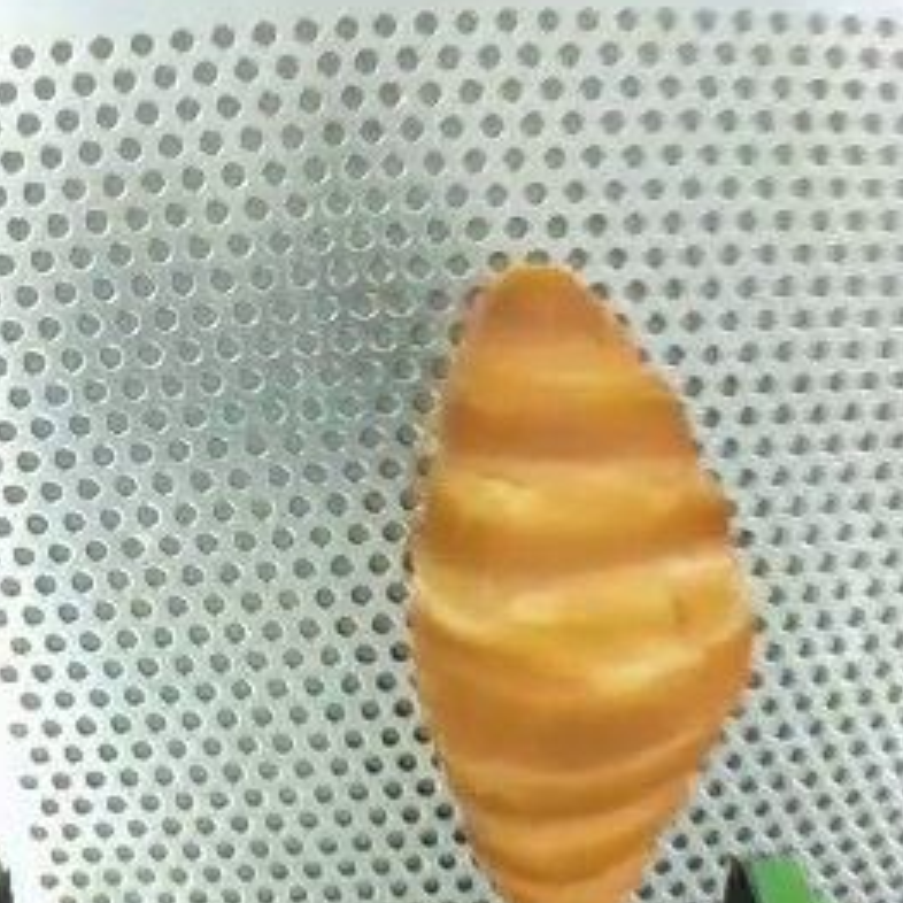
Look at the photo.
Measure the width of the golden croissant @ [584, 625] from the image. Use inches.

2.5 inches.

the depth at the golden croissant @ [584, 625] (inches)?

8.8 inches.

what's the real distance the perforated metal tray @ [153, 184] to the golden croissant @ [584, 625]
Use inches.

4.8 inches.

